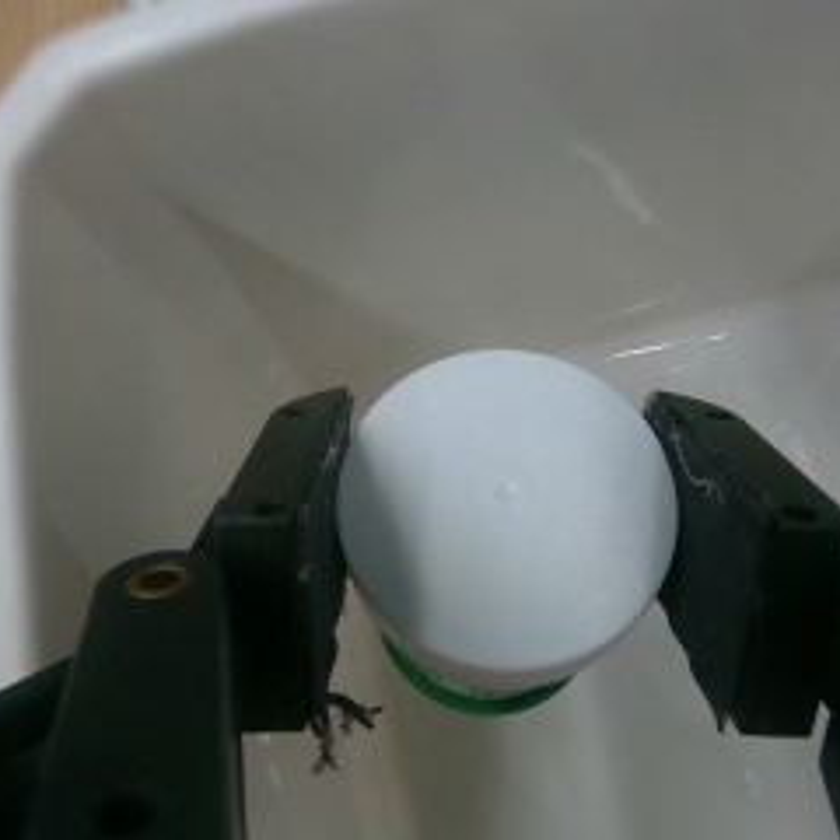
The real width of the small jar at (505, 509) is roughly 0.040 m.
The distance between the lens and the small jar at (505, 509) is 0.089 m.
